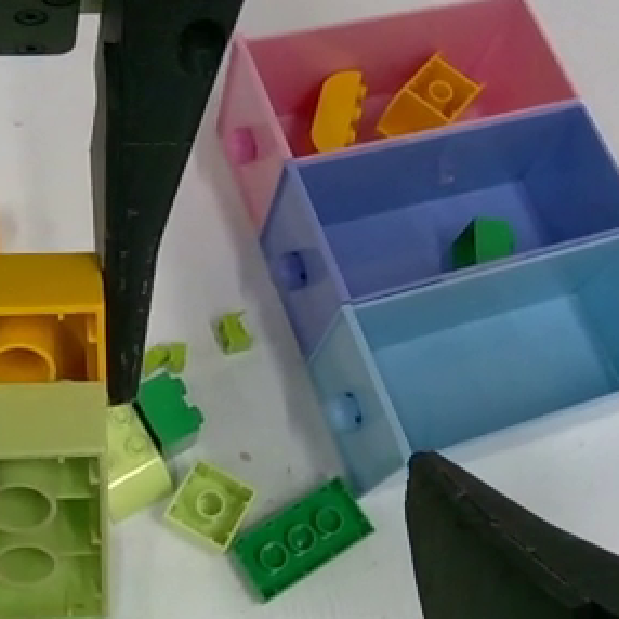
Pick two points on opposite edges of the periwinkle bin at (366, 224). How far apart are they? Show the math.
Physical size ≈ 18.2 cm
Opposite edges: (272, 269), (600, 141)
Apparent size = √((600 − 272)² + (269 − 141)²) = 352 px
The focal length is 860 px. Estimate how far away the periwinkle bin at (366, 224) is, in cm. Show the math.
Distance = focal length × physical size ÷ apparent size = 860 × 18.2 ÷ 352 = 44.5 cm
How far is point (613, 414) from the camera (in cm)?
45.2
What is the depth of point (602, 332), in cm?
45.7
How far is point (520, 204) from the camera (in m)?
0.489
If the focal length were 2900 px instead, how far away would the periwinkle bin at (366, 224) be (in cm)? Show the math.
Distance = focal length × physical size ÷ apparent size = 2900 × 18.2 ÷ 352 = 149.9 cm
